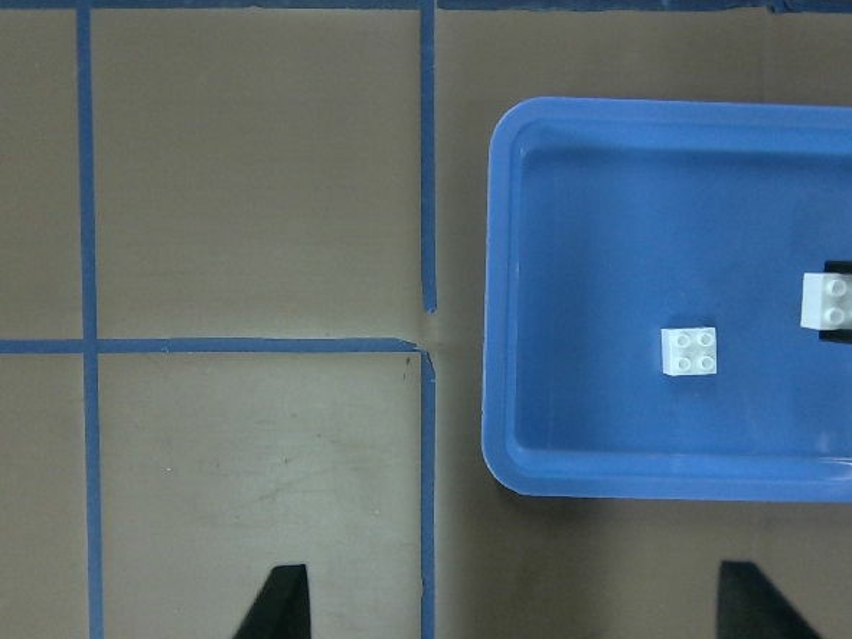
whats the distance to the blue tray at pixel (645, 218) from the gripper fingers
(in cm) 36.5 centimetres.
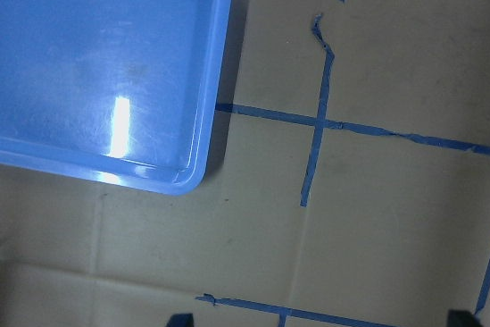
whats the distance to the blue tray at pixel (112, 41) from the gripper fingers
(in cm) 42.9 centimetres.
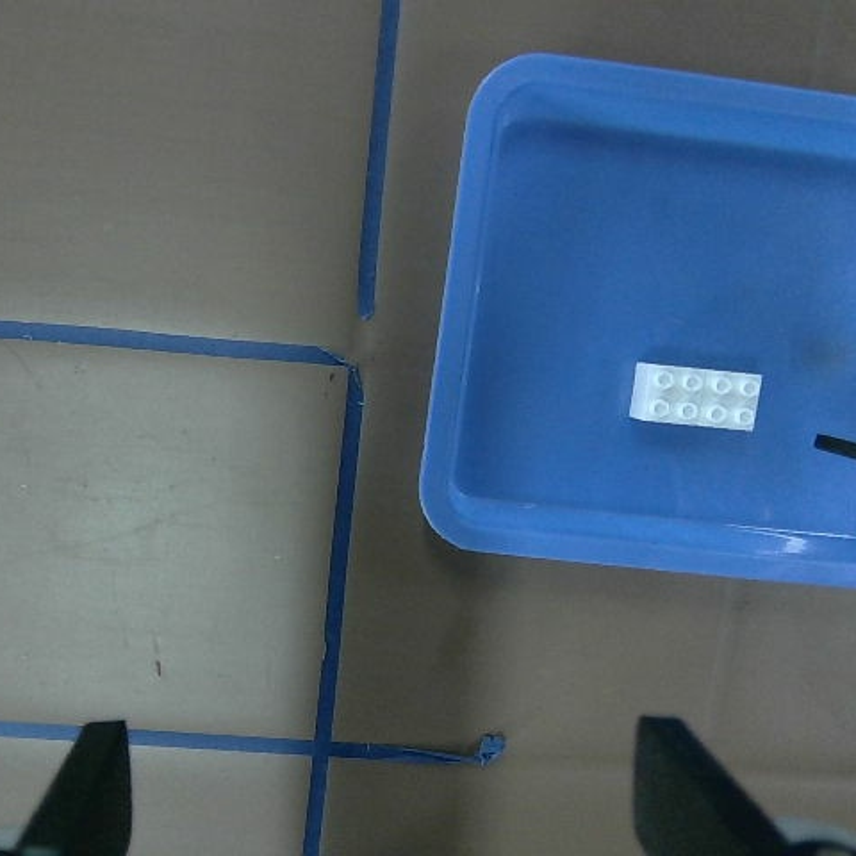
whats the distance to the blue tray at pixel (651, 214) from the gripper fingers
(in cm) 39.9 centimetres.
